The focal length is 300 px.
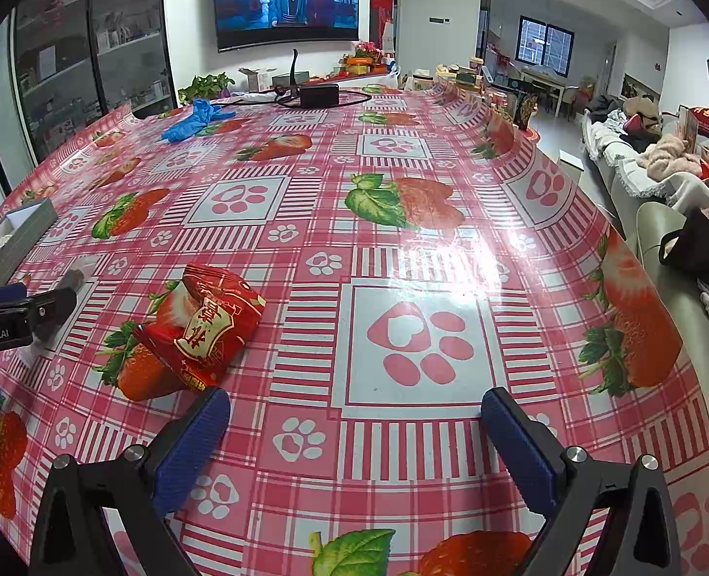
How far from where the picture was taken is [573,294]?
0.464ft

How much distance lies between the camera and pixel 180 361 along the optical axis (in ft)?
0.340

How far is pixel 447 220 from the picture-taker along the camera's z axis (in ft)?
0.652

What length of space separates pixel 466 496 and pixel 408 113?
475mm

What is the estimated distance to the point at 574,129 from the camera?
3.169 meters

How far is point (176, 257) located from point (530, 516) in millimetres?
237

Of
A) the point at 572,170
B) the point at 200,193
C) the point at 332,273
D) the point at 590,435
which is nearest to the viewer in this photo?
the point at 590,435

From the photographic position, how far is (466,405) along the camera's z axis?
0.111 meters

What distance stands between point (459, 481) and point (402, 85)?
401.8cm

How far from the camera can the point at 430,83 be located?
115.7 cm

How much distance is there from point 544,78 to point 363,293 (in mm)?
6530

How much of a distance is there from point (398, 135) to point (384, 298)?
0.261 meters

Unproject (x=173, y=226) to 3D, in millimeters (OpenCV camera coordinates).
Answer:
(-139, -49, 199)

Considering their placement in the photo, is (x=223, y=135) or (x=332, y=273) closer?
(x=332, y=273)

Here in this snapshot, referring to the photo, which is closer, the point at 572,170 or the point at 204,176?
the point at 204,176

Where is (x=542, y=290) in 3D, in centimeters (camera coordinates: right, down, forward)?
(10.9, 0.0, 15.0)

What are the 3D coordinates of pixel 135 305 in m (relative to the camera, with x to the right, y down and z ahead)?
(-0.132, 0.009, 0.146)

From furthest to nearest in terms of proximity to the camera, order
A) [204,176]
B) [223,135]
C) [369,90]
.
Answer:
[369,90] → [223,135] → [204,176]

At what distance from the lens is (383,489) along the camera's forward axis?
8.9cm

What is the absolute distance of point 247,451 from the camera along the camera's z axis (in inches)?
3.85

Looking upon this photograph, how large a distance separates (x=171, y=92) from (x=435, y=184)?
1935 millimetres

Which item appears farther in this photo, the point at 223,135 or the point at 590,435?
the point at 223,135

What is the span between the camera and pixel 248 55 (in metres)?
1.795
